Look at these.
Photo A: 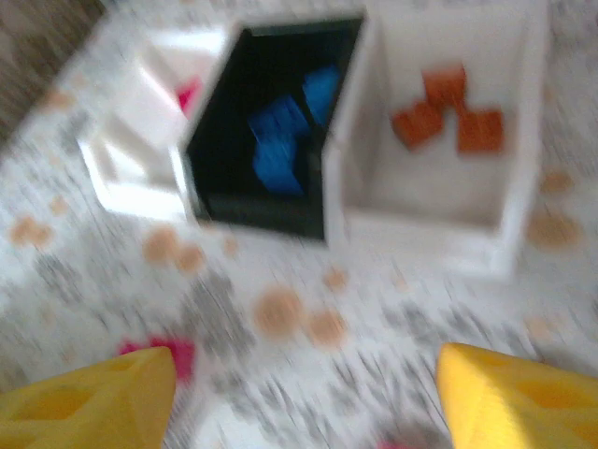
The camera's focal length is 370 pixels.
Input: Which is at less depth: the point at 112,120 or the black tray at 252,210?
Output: That's the black tray at 252,210.
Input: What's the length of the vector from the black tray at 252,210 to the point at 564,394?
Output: Roughly 23.9 cm in a straight line.
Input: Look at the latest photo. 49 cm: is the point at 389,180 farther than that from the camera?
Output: no
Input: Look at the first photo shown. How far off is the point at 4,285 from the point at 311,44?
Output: roughly 42.3 cm
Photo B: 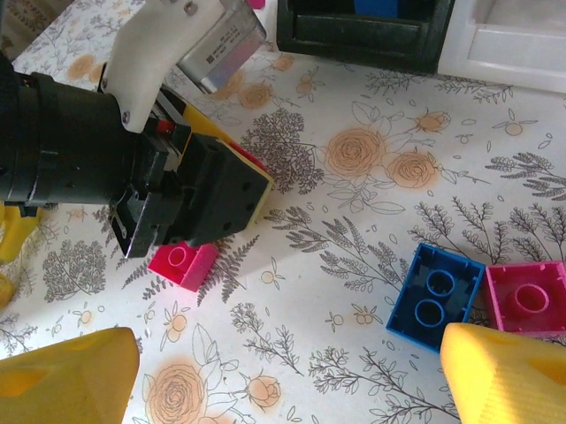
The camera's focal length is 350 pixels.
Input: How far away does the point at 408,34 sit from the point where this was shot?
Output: 21.4 cm from the camera.
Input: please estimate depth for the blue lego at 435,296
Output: That's 16.7 cm.
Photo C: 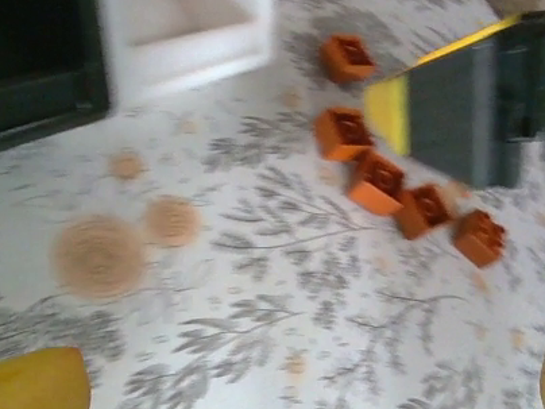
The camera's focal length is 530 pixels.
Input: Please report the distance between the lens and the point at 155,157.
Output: 29.3 cm.
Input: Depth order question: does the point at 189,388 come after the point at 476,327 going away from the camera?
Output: no
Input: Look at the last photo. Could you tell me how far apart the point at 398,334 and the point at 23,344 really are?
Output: 20.4 cm or so.
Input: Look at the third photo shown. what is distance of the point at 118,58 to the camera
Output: Close to 24.8 cm.
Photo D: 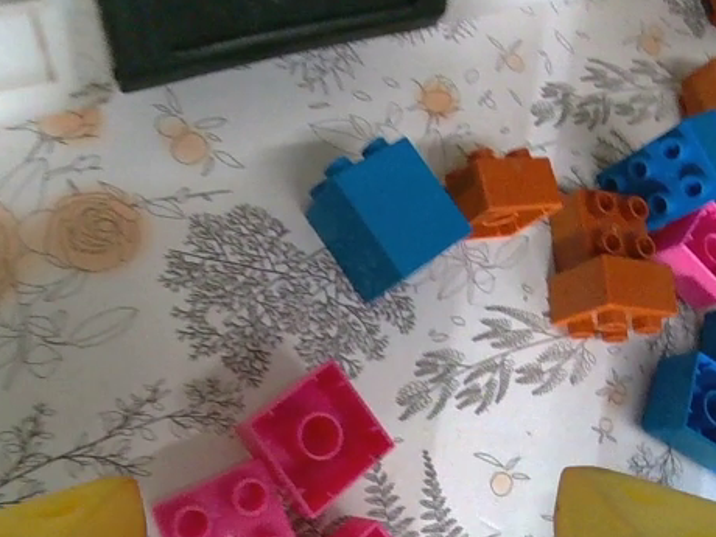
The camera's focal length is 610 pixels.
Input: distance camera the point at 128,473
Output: It's 16.7 cm away.
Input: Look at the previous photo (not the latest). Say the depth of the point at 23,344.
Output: 22.0 cm or so.
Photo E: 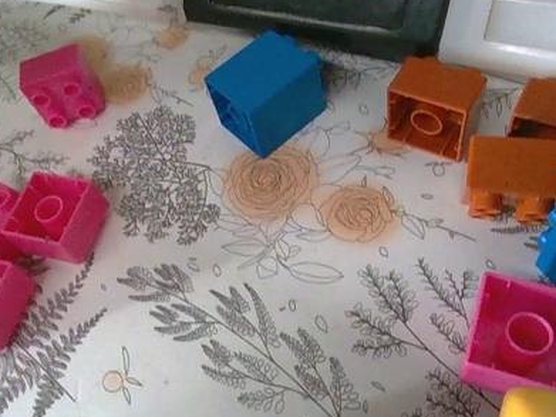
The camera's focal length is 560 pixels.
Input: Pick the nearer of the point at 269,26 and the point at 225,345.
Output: The point at 225,345.
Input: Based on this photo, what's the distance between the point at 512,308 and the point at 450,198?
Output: It's about 5.5 cm.
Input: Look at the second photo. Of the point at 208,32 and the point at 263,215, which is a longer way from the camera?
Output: Looks like the point at 263,215.
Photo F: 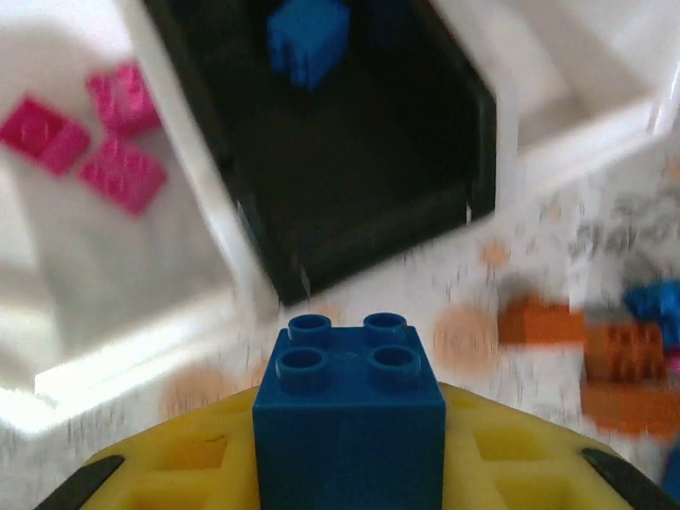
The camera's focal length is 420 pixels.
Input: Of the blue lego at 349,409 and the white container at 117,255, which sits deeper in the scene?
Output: The white container, by depth.
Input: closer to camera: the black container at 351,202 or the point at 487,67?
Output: Closer: the point at 487,67
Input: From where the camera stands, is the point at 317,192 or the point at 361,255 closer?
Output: The point at 361,255 is closer to the camera.
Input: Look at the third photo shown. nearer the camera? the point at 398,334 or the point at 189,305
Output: Closer: the point at 189,305
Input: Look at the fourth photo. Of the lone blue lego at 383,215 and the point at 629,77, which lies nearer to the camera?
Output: The lone blue lego at 383,215 is closer.
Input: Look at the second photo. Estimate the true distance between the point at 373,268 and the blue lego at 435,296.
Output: 4.2 cm or so.
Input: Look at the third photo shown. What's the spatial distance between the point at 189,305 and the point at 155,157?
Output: The distance is about 8.5 cm.
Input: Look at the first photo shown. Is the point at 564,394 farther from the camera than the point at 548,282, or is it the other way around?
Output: The point at 548,282, it's more distant.
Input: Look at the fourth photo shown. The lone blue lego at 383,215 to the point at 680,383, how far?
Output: 13.3 cm or so.
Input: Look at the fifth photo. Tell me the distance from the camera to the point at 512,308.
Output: Roughly 18.2 cm.
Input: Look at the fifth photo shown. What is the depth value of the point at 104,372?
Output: 20.8 cm.
